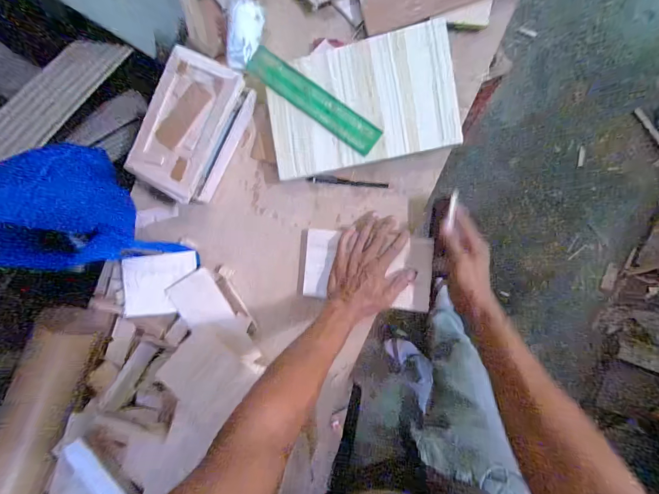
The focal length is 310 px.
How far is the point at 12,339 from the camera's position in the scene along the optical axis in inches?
19.54

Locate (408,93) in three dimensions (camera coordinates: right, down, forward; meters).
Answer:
(0.121, -0.236, 0.471)

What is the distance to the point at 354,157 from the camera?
0.485 m

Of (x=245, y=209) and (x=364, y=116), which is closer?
(x=364, y=116)

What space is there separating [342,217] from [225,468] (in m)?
0.378

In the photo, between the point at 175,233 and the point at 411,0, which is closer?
the point at 411,0

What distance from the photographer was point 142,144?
20.07 inches

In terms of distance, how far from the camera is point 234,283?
22.07 inches

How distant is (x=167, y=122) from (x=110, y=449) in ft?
1.930

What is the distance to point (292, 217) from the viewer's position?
0.547 meters

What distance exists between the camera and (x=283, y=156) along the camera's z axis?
0.513m

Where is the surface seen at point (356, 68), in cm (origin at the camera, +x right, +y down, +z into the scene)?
(4.2, -28.2, 48.4)

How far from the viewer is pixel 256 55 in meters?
0.518

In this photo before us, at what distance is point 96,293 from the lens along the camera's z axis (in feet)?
2.071

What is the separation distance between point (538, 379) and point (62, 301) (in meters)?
0.752

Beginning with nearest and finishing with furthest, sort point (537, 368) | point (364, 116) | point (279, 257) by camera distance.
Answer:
point (537, 368) < point (364, 116) < point (279, 257)

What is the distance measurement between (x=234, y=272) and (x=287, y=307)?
0.117 metres

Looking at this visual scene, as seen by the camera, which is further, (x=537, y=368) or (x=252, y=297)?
(x=252, y=297)

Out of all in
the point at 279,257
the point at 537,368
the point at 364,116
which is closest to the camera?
the point at 537,368

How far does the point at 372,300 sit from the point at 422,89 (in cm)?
33.0

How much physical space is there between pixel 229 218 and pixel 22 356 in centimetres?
41.9

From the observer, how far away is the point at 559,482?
28.8cm

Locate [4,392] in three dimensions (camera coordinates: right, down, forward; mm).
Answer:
(-555, 249, 524)
